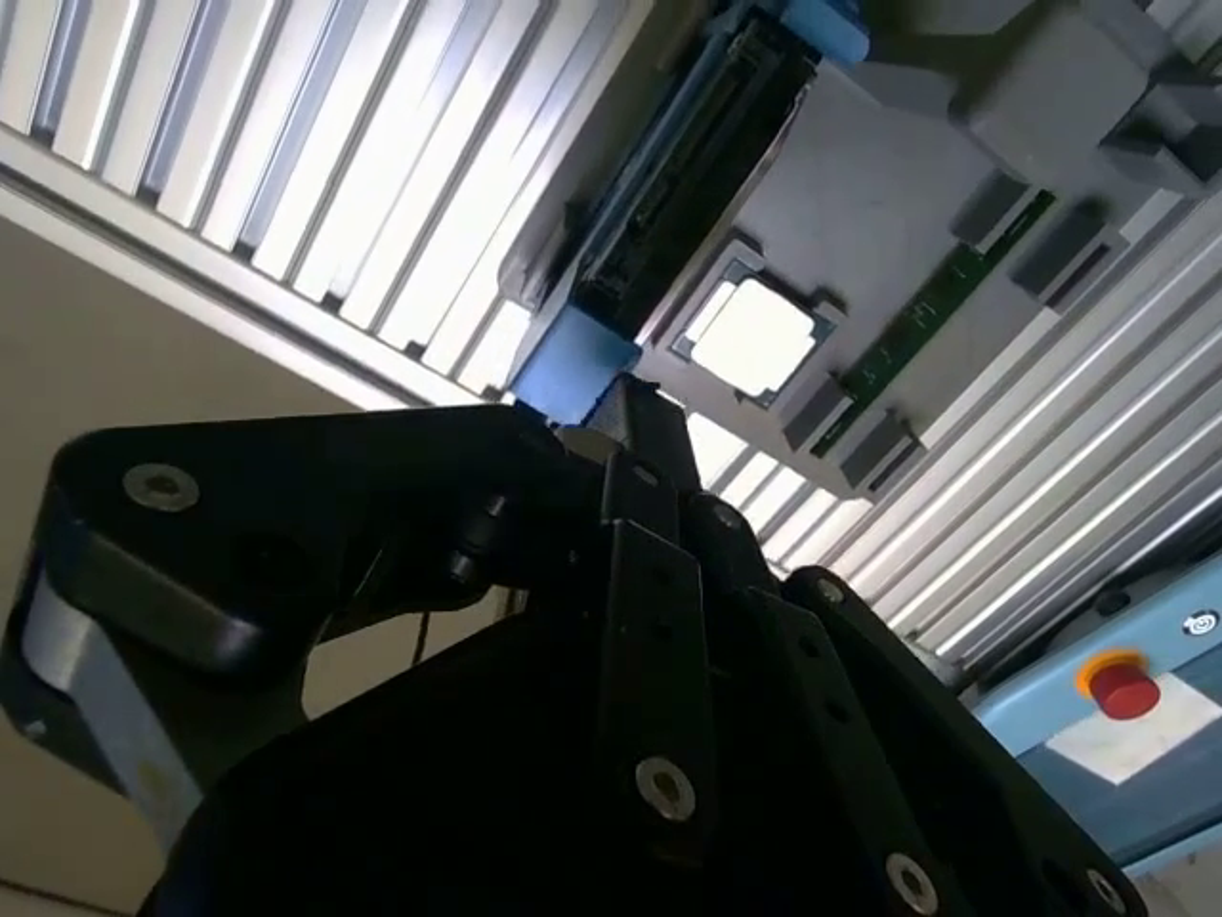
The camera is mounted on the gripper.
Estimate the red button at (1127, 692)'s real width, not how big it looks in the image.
3 centimeters
